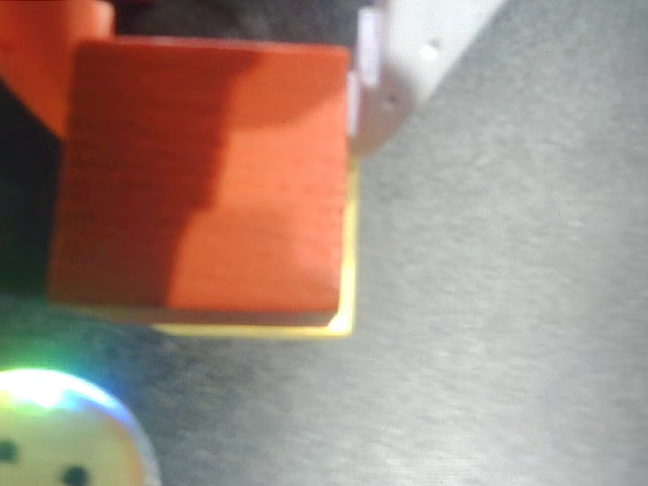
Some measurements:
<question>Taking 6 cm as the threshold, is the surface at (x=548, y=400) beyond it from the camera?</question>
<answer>Yes</answer>
